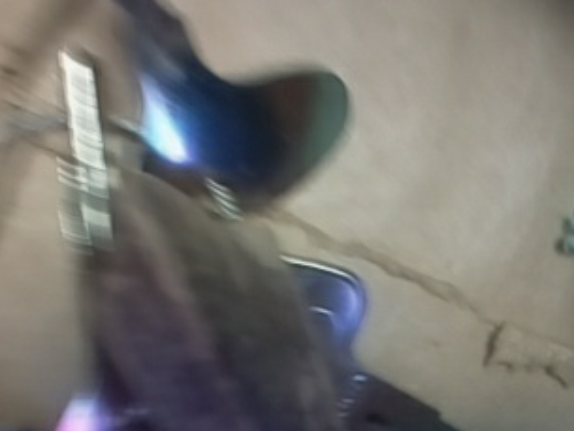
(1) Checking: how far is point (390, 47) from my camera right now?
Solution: approx. 0.102 m
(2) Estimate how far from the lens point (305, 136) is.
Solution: approx. 0.098 m
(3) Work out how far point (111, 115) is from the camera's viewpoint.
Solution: approx. 0.094 m
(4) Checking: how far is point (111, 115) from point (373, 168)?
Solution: approx. 0.041 m
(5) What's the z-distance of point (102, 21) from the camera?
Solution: approx. 0.095 m
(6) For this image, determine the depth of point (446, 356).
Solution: approx. 0.098 m
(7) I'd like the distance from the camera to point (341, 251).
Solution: approx. 0.098 m
